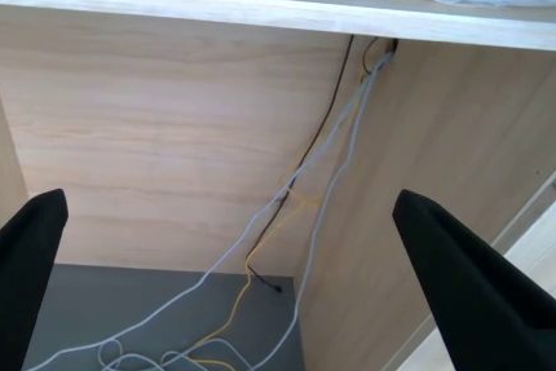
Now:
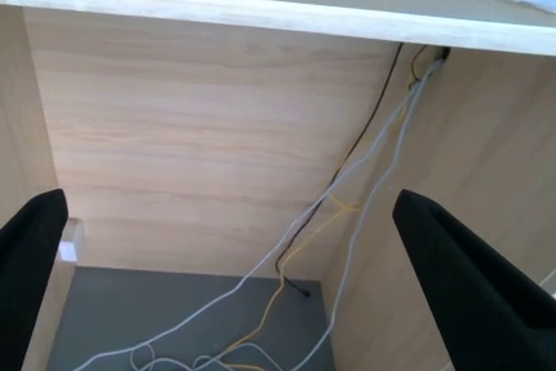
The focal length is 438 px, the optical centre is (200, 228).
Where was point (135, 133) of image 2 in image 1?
[94, 129]
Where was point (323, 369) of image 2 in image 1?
[290, 363]
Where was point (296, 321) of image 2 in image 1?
[266, 316]
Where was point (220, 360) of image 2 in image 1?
[187, 355]
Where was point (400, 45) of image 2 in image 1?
[351, 38]
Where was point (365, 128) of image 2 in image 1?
[323, 122]
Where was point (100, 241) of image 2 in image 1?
[69, 237]
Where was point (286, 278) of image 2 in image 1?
[256, 274]
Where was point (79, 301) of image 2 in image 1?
[48, 298]
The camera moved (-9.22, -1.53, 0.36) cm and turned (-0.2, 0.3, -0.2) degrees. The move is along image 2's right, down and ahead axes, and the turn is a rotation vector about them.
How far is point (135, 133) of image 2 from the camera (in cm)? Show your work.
Same point in image 1: (94, 129)
Lens distortion: small
With the camera's turn undone = (94, 129) rotated by (0.2, -0.3, 0.2) degrees = (92, 127)
Disparity in x = 92 − 135 = -43 px
Pixels from centre = 92 − 200 = -108 px
Depth = (focal length × move right − pixels from centre × move ahead) / disparity = (438 × (-9.22) − (-108) × 0.36) / (-43) = (-4038.36 − (-38.88)) / (-43) = -3999.48 / (-43) = 93.0 cm
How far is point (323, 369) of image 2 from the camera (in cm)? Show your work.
Same point in image 1: (290, 363)
Lens distortion: small
With the camera's turn undone = (290, 363) rotated by (0.2, -0.3, 0.2) degrees = (287, 361)
Disparity in x = 287 − 323 = -36 px
Pixels from centre = 287 − 200 = 87 px
Depth = (focal length × move right − pixels from centre × move ahead) / disparity = (438 × (-9.22) − 87 × 0.36) / (-36) = (-4038.36 − 31.32) / (-36) = -4069.68 / (-36) = 113.0 cm
